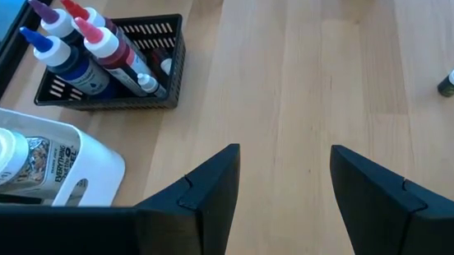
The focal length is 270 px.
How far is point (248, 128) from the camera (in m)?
0.306
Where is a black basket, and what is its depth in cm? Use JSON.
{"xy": [154, 32], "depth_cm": 33.1}
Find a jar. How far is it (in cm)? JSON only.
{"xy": [33, 159], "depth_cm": 20.9}
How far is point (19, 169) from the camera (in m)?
0.200
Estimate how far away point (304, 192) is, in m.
0.271
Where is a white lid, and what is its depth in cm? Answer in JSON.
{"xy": [11, 146], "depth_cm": 19.5}
